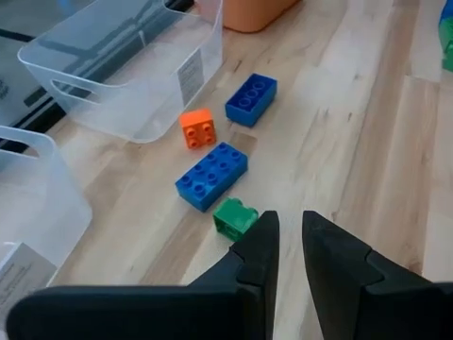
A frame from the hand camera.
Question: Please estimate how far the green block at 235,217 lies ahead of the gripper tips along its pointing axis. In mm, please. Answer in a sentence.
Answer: The along-axis distance from the fingertips to the green block at 235,217 works out to 117 mm.

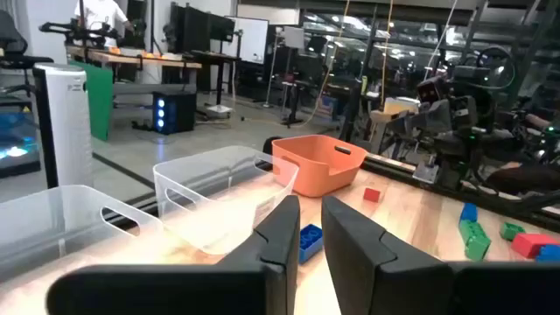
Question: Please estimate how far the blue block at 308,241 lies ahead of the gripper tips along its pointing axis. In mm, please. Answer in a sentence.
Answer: The along-axis distance from the fingertips to the blue block at 308,241 works out to 221 mm.

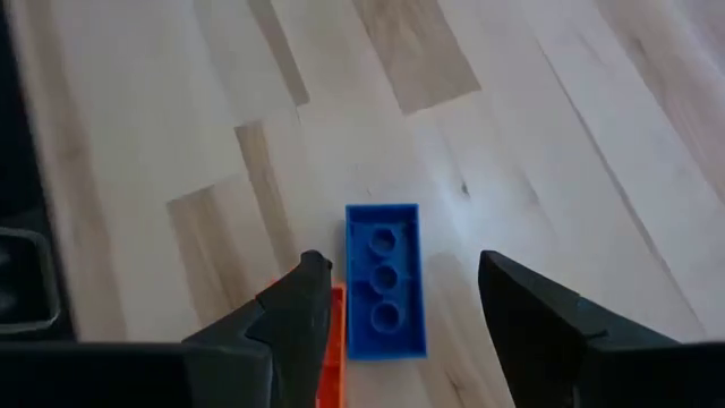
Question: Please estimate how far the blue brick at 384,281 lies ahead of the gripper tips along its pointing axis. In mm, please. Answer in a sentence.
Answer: The along-axis distance from the fingertips to the blue brick at 384,281 works out to 42 mm.

